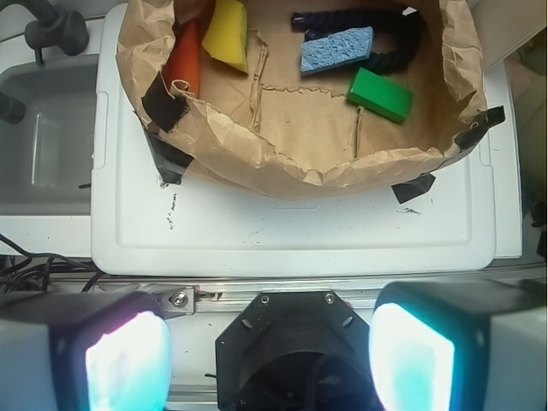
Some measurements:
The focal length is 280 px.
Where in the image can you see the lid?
(291, 235)
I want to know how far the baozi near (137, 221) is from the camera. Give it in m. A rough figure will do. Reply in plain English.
I don't see a baozi.
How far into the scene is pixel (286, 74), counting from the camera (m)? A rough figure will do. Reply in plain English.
Its depth is about 0.28 m.
